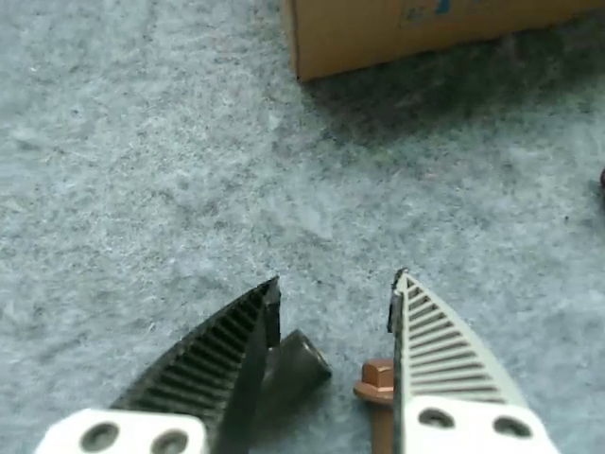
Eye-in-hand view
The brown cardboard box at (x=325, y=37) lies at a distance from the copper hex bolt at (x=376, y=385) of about 10.4 centimeters.
